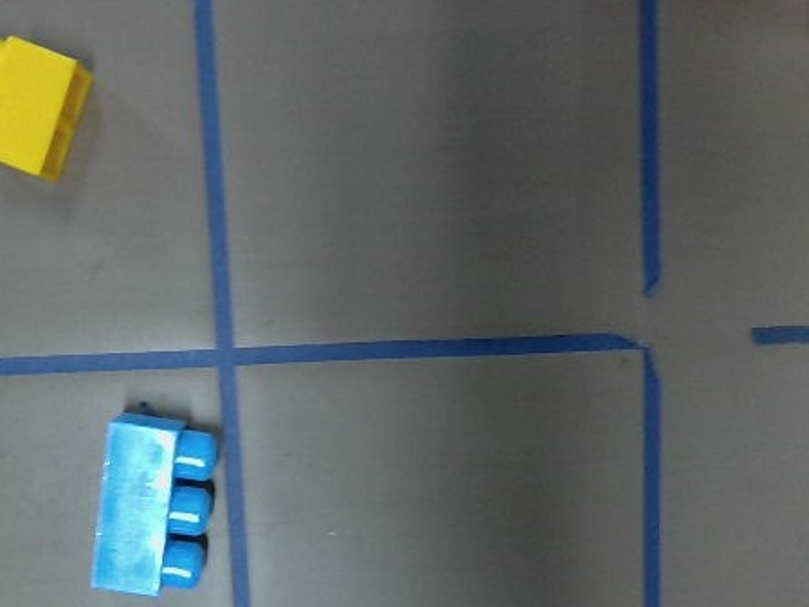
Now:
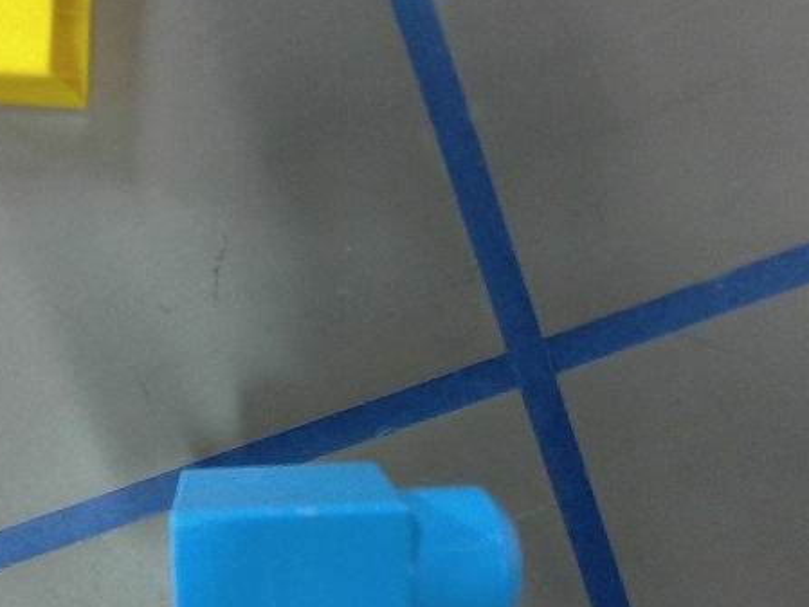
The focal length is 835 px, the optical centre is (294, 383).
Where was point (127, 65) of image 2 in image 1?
[80, 169]
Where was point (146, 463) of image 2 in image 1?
[37, 350]
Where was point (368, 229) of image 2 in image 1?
[167, 275]
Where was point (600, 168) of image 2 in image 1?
[277, 280]
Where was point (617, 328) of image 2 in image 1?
[266, 353]
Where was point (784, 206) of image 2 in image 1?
[353, 322]
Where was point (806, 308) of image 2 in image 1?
[351, 370]
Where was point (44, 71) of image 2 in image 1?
[38, 172]
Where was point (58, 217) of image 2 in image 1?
[29, 226]
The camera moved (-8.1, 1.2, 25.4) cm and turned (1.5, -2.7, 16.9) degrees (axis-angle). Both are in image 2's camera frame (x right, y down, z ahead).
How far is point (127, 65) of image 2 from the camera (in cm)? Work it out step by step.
Same point in image 1: (80, 169)
Lens distortion: small
With the camera's turn undone = (80, 169) rotated by (-1.5, 2.7, -16.9) degrees = (73, 259)
Parallax in y = 259 - 65 = 194 px
Pixels from centre = 259 - 383 = -124 px
Depth = (focal length * move down - pixels from centre * move ahead) / parallax = (835 * 1.2 - (-124) * 25.4) / 194 = (1002 - (-3149.6)) / 194 = 4151.6 / 194 = 21.4 cm
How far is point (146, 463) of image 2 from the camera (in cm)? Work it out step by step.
Same point in image 1: (37, 350)
Lens distortion: small
With the camera's turn undone = (37, 350) rotated by (-1.5, 2.7, -16.9) degrees = (84, 441)
Parallax in x = 84 - 146 = -62 px
Pixels from centre = 84 - 294 = -210 px
Depth = (focal length * move right - pixels from centre * move ahead) / parallax = (835 * (-8.1) - (-210) * 25.4) / (-62) = (-6763.5 - (-5334)) / (-62) = -1429.5 / (-62) = 23.1 cm
